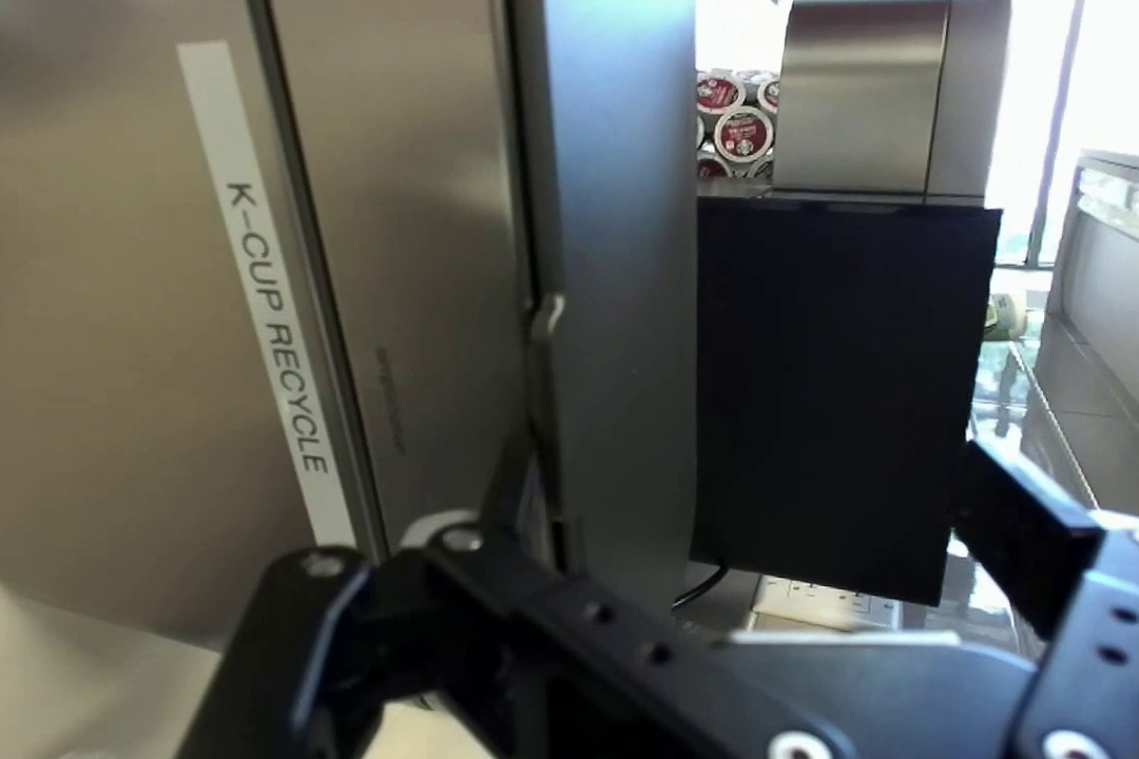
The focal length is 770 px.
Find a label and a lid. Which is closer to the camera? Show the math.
Label: pixel (204, 56), depth ≈ 14.2 cm
Lid: pixel (744, 130), depth ≈ 67.8 cm
Comparison: 14.2 < 67.8
Answer: label
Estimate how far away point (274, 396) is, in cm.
17.5
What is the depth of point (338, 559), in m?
0.107
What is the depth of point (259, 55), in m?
0.138
